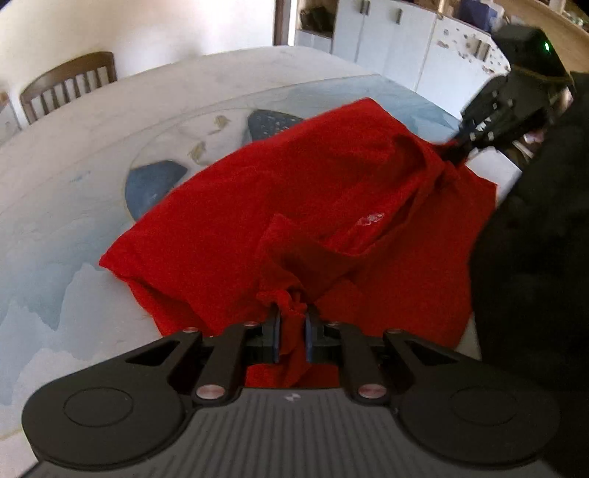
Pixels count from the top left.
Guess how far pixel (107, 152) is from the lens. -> ~27.5 centimeters
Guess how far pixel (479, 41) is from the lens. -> ~111.5 centimeters
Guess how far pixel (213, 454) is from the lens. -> ~3.9 centimeters
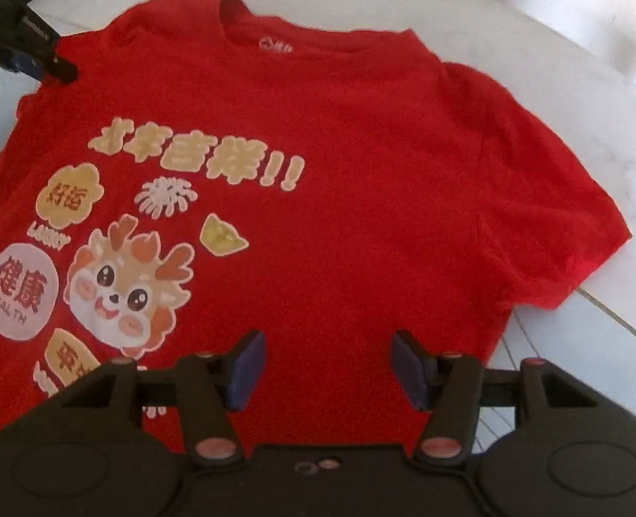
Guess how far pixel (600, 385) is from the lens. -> ~15.5 centimeters
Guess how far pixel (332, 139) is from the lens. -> ~21.8 centimeters
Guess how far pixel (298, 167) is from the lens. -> ~21.1 centimeters
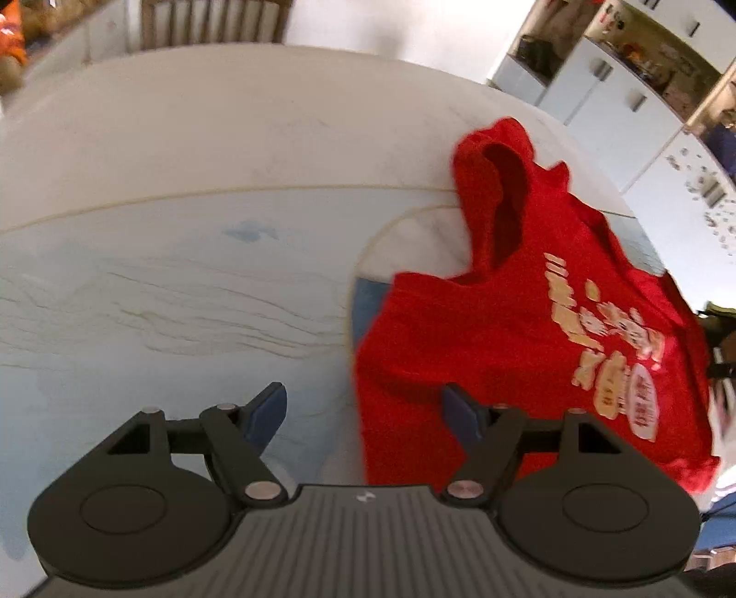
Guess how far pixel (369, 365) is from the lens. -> ~15.9 centimeters
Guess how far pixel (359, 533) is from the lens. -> ~4.7 centimeters
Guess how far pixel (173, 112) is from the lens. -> ~23.9 centimeters
